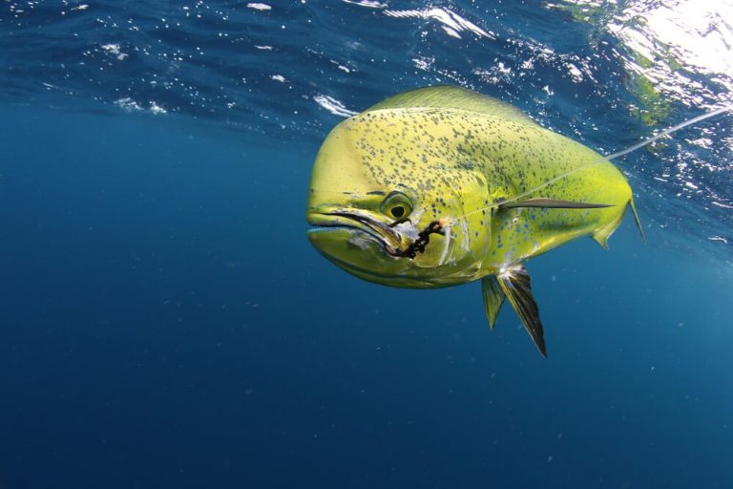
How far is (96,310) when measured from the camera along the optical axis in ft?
109

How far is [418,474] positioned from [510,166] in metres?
21.3

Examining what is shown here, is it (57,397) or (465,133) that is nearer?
(465,133)

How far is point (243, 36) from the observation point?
15164mm

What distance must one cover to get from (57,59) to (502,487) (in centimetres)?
3098

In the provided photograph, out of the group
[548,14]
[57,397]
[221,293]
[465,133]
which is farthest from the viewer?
[221,293]

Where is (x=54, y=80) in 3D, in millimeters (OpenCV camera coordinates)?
(-19253, -10113, 26766)

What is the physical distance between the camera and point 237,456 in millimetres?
18266

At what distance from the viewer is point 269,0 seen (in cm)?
1236

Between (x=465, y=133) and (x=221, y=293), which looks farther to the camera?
(x=221, y=293)

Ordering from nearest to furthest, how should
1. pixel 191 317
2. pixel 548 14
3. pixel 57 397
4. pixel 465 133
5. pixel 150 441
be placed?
1. pixel 465 133
2. pixel 548 14
3. pixel 150 441
4. pixel 57 397
5. pixel 191 317

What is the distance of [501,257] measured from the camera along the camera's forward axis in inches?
82.8

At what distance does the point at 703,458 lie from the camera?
3962 cm

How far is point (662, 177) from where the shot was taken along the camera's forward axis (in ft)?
60.0

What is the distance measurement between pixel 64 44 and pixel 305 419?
823 inches

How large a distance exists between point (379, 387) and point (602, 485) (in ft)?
44.5

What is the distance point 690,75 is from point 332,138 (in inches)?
452

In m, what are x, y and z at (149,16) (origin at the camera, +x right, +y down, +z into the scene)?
(-7.37, -7.73, 14.71)

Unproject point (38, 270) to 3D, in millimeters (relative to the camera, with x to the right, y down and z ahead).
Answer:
(-36821, 2948, 48656)

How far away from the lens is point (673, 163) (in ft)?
52.7

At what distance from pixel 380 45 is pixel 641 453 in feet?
114

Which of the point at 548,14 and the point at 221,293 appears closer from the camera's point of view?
the point at 548,14

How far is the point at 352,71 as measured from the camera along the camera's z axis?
16719 mm
